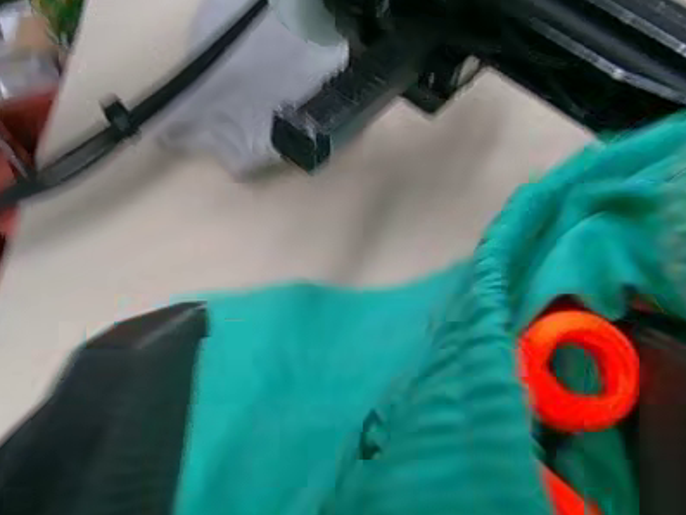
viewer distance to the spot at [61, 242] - 10 inches
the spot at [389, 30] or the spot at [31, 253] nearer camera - the spot at [389, 30]
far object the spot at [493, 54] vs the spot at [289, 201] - the spot at [289, 201]
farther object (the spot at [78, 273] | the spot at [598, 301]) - the spot at [78, 273]
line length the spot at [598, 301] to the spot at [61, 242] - 9 inches
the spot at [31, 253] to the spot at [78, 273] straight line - 1 inch
